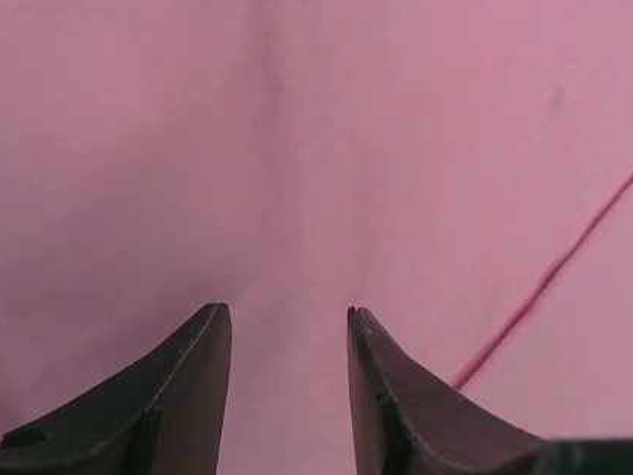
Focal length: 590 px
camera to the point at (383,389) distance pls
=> The camera sees the point at (383,389) at a depth of 9.1 centimetres.
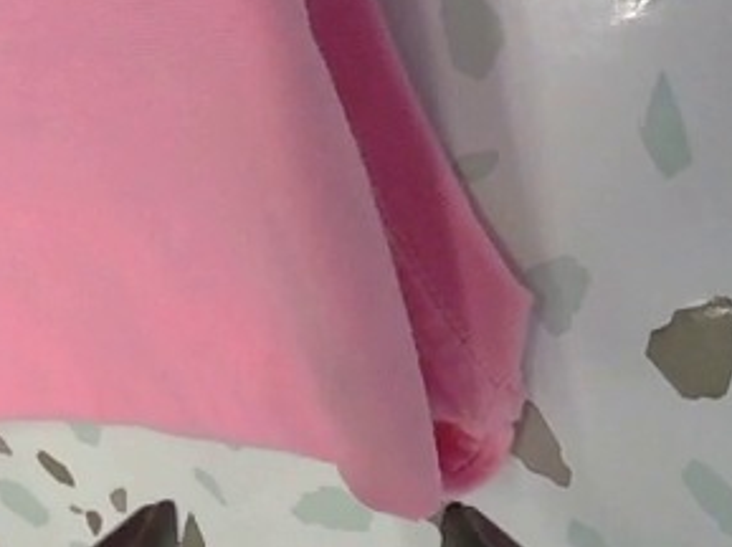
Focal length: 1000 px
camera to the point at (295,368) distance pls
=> The camera sees the point at (295,368) at a depth of 17.5 centimetres.
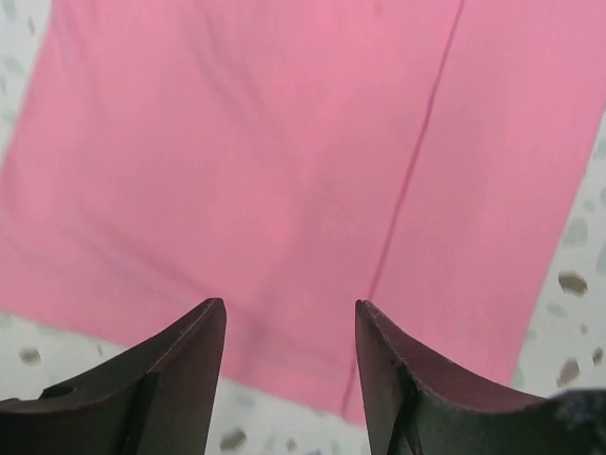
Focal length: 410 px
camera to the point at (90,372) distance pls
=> The camera sees the point at (90,372) at a depth of 8.3 centimetres.
